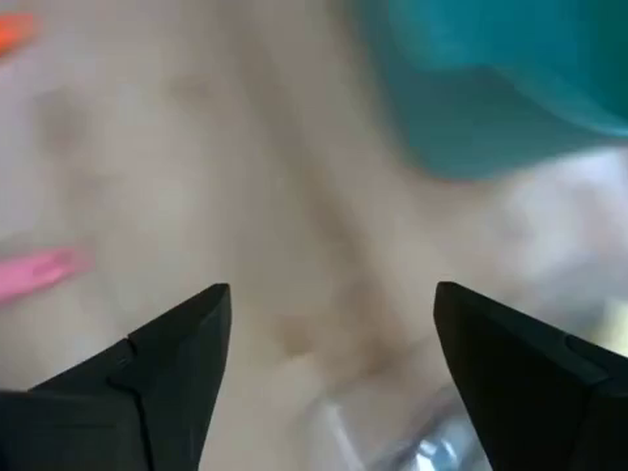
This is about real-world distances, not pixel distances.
Give me the direct distance from point (550, 416) to point (342, 165). Reply in plain English.
The distance separating point (550, 416) and point (342, 165) is roughly 7.4 in.
In this image, which is closer: point (550, 416) or point (304, 327)? Reply in plain English.
When point (550, 416) and point (304, 327) are compared by distance to the camera, the closer is point (550, 416).
How far does the camera sit from point (313, 339)? Reply in plain English.
Looking through the camera, point (313, 339) is about 8.8 in away.
Tell me the distance between point (546, 446) and point (544, 351). Reply in plain English.
Measured point to point, point (546, 446) and point (544, 351) are 0.6 in apart.
Point (313, 339) from point (301, 241), distance? Reply in plain English.
From point (313, 339) to point (301, 241) it is 2.0 in.
